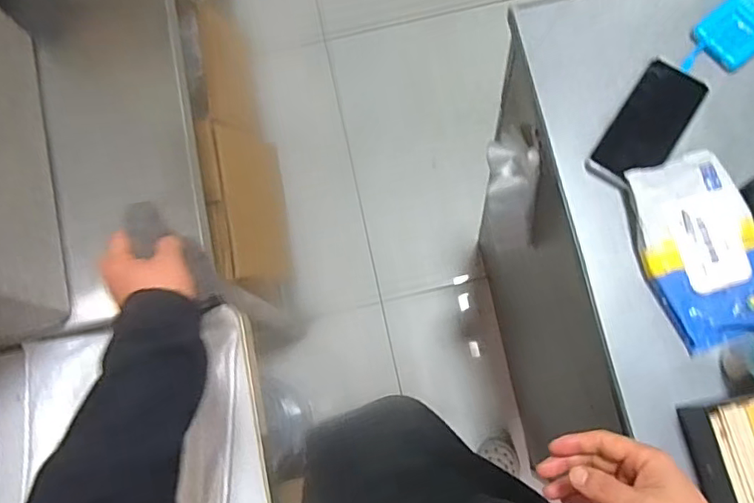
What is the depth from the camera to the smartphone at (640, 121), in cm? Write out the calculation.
Edge pixels: (676, 67), (607, 178)
Actual size parallel to the image plane ≈ 14.5 cm
Apparent size = sqrt((676 - 607)^2 + (178 - 67)^2) = 131 px
Focal length ≈ 570 px
Distance = focal length * actual size / apparent size = 570 * 14.5 / 131 = 63.1 cm
